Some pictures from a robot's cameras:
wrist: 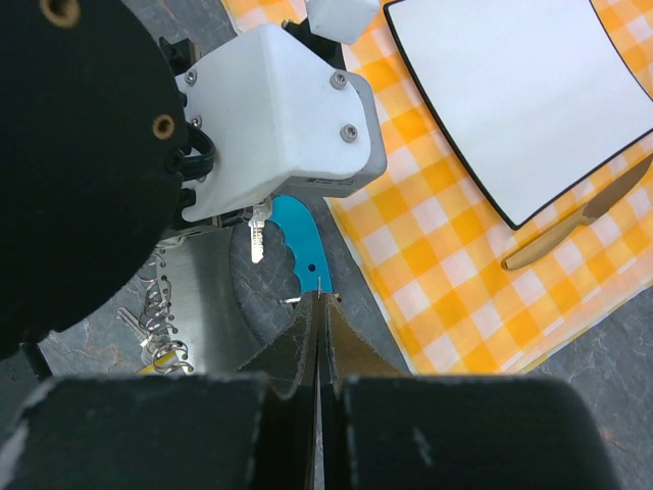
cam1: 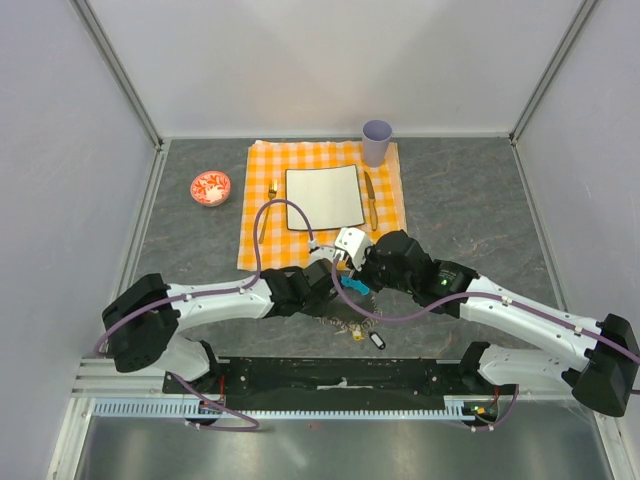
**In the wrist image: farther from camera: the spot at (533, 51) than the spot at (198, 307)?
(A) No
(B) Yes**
(B)

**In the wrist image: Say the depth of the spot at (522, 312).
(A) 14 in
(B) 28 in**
(A)

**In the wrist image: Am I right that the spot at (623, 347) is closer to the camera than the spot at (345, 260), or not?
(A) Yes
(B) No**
(B)

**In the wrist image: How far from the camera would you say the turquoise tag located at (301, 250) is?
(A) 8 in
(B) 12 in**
(B)

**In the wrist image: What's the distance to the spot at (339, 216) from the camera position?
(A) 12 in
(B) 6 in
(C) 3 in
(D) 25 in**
(A)

